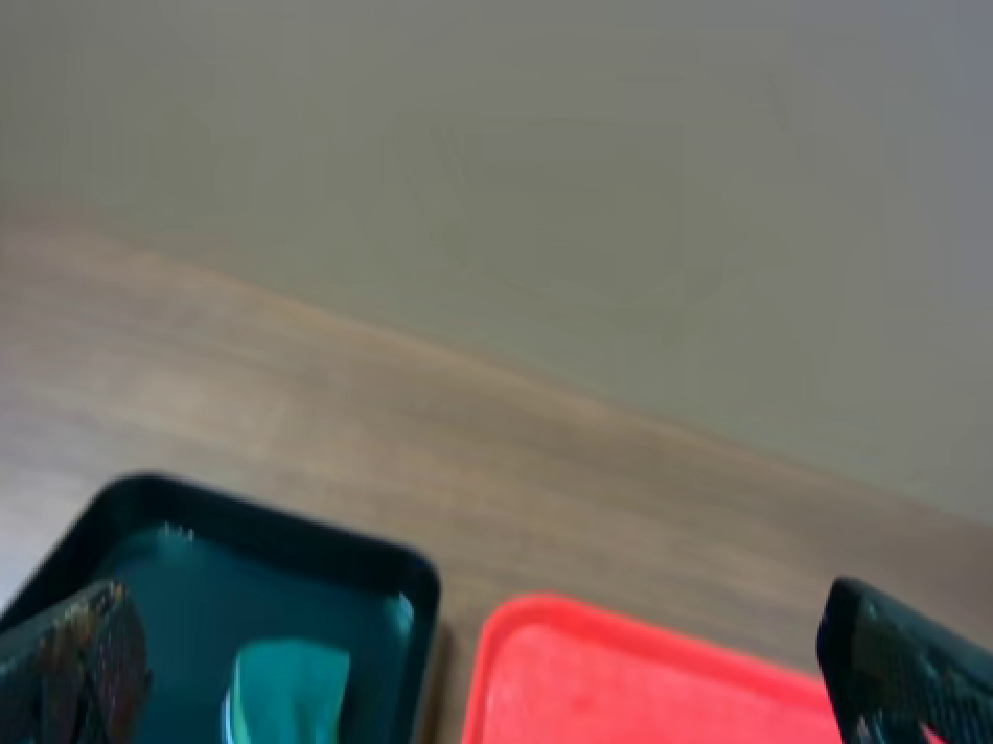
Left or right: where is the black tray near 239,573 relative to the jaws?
Pretty sure it's left.
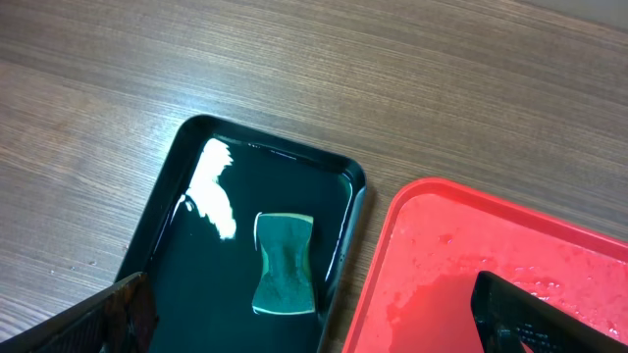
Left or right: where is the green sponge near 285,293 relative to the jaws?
Pretty sure it's left.
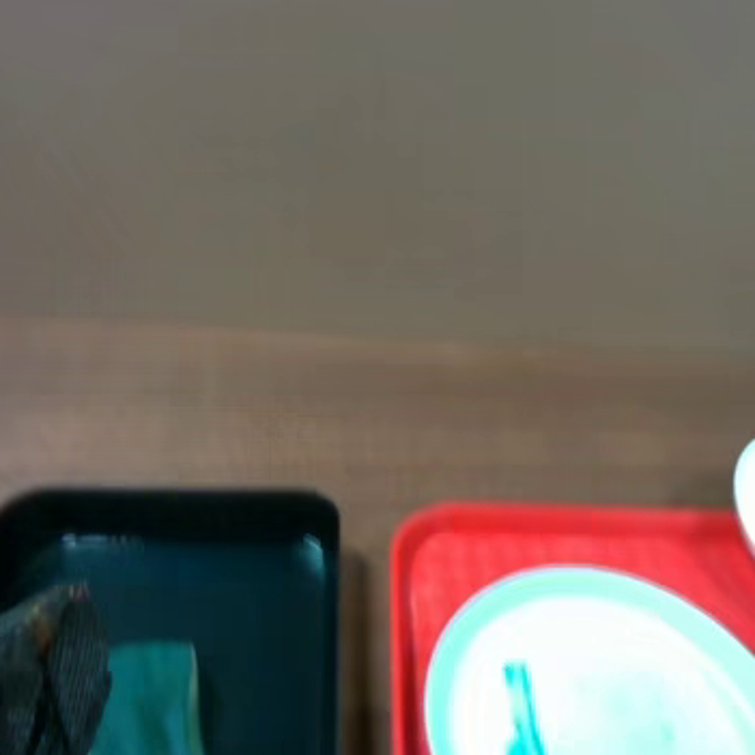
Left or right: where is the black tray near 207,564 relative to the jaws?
Pretty sure it's left.
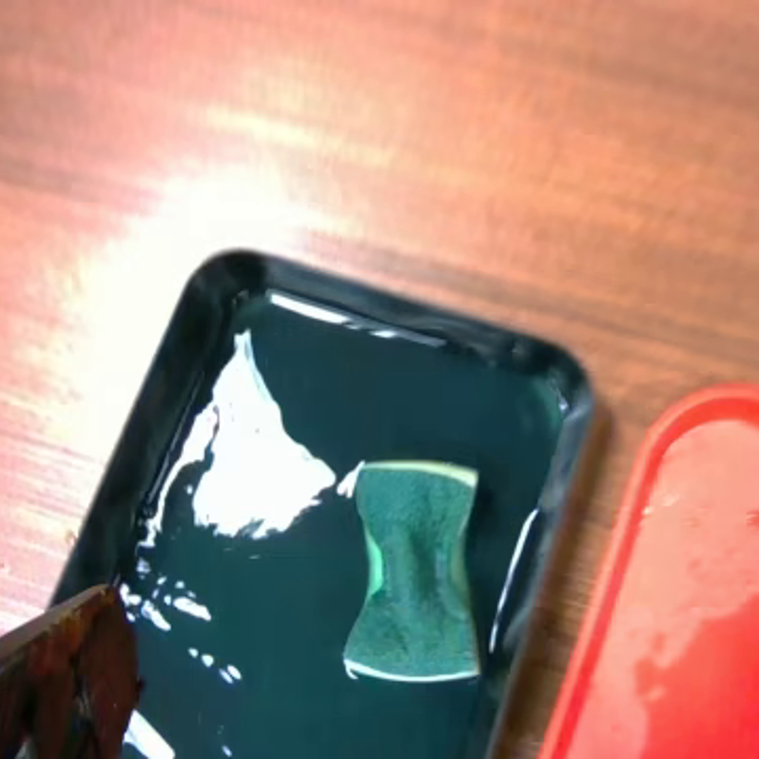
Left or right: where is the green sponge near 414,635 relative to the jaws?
Pretty sure it's left.
